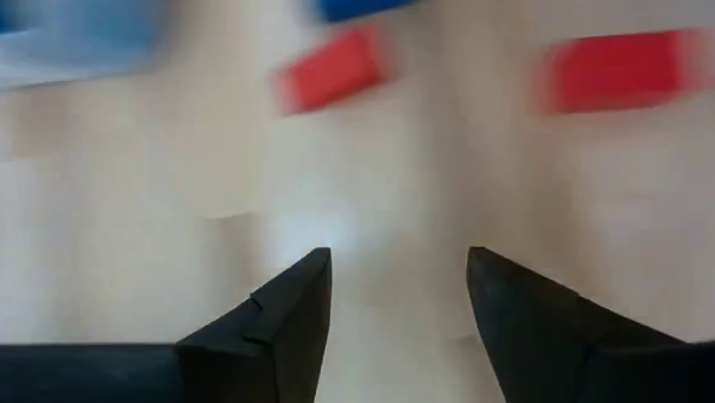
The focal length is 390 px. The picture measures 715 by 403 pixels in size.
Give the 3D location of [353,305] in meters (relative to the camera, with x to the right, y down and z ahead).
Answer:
(-0.002, 0.057, 0.212)

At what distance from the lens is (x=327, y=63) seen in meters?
0.213

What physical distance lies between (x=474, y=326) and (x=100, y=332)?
210 mm

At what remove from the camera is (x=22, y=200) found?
237mm

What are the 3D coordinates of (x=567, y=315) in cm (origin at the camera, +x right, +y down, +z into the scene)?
(3.6, 2.0, 6.6)

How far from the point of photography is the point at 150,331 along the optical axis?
22.2 centimetres

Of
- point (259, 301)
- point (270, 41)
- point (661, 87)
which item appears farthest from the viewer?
point (270, 41)

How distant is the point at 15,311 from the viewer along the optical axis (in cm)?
23.0

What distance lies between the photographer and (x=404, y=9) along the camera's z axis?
227 millimetres

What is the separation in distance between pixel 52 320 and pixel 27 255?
0.042m

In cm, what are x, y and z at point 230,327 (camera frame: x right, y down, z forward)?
(-2.1, 2.0, 6.4)

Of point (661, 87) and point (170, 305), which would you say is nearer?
point (661, 87)

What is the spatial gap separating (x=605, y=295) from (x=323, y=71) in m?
0.191

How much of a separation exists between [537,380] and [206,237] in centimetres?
19.4

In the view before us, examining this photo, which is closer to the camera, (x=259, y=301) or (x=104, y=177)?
(x=259, y=301)

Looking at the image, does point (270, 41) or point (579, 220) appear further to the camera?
point (270, 41)

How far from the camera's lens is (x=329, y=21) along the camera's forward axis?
0.223 metres

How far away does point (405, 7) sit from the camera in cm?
22.7

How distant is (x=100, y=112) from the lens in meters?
0.238

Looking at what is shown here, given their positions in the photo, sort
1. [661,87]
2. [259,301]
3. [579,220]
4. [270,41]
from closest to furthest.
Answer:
[259,301] < [661,87] < [579,220] < [270,41]

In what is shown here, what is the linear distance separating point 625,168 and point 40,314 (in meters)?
0.340

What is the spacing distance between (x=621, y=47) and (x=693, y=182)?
3.30 inches

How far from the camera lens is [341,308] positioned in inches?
8.38
